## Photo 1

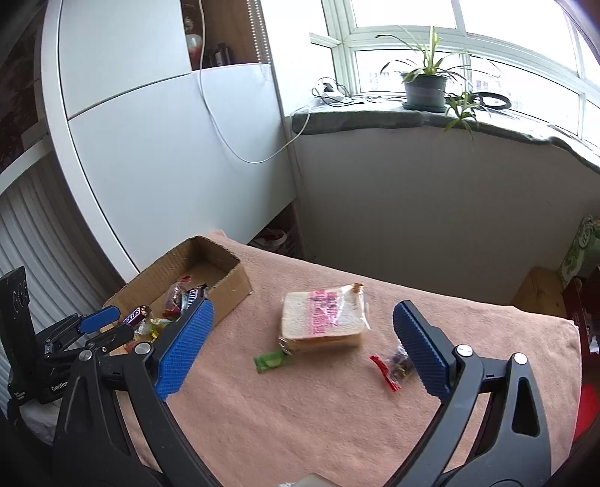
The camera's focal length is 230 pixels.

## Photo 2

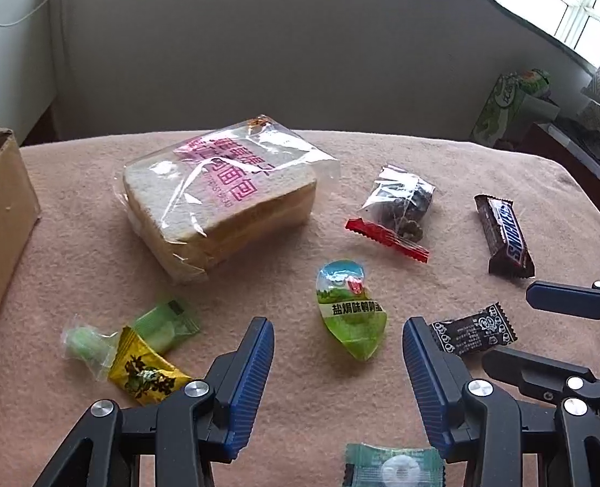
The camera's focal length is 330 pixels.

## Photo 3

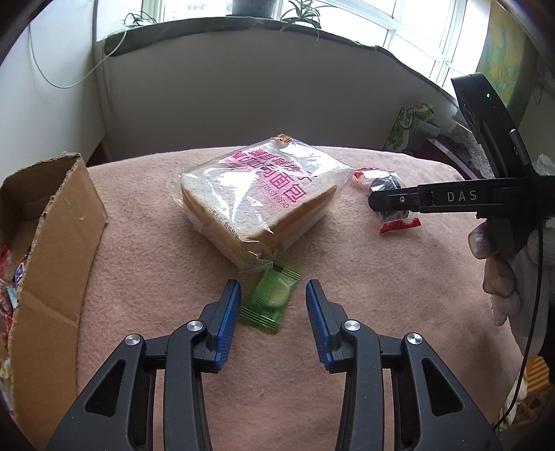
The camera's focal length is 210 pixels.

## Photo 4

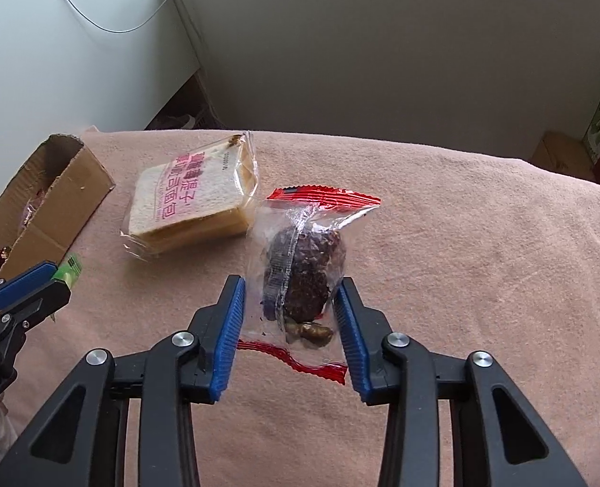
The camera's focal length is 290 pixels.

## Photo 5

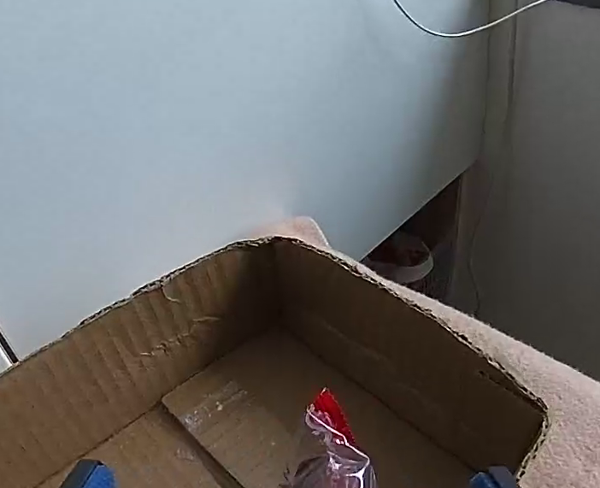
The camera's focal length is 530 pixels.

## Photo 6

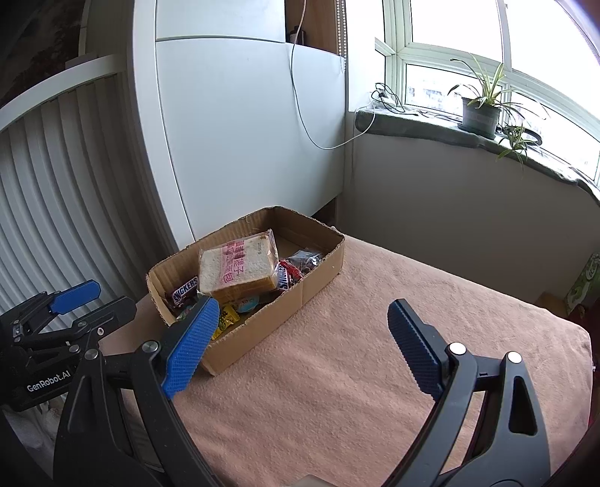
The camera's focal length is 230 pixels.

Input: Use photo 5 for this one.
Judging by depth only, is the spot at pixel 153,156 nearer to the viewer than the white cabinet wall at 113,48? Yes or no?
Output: No
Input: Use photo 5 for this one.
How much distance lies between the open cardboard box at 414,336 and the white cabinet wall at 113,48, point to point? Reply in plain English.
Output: Estimated: 21.2 cm.
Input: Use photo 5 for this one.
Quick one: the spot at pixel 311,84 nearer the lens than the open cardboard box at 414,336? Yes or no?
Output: No
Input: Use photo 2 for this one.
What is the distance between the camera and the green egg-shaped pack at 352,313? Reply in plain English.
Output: Somewhere near 15.7 cm.
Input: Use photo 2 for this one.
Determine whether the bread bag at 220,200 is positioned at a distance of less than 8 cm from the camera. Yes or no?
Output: No
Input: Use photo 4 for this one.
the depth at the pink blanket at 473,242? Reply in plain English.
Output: Approximately 18.4 cm.
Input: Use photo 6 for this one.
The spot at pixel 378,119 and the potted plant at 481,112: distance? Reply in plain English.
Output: Best guess: 35.9 cm.
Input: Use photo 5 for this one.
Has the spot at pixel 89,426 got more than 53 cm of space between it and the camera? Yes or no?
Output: No
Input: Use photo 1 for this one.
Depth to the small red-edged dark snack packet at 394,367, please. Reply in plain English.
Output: Close to 21.5 cm.
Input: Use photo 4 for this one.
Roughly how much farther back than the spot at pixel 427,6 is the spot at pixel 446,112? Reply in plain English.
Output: 21.3 cm more distance.
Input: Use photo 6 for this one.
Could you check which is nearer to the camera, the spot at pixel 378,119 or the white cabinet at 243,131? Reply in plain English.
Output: The white cabinet at 243,131, it seems.
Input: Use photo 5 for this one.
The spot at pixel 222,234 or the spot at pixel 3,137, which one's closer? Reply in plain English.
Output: The spot at pixel 3,137 is closer to the camera.
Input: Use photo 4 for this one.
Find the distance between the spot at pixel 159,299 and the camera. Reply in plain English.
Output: That's 20.5 cm.
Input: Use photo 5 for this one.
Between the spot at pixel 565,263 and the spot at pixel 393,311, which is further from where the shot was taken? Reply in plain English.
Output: My answer is the spot at pixel 565,263.
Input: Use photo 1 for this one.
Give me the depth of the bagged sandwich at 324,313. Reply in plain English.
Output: It's roughly 26.9 cm from the lens.
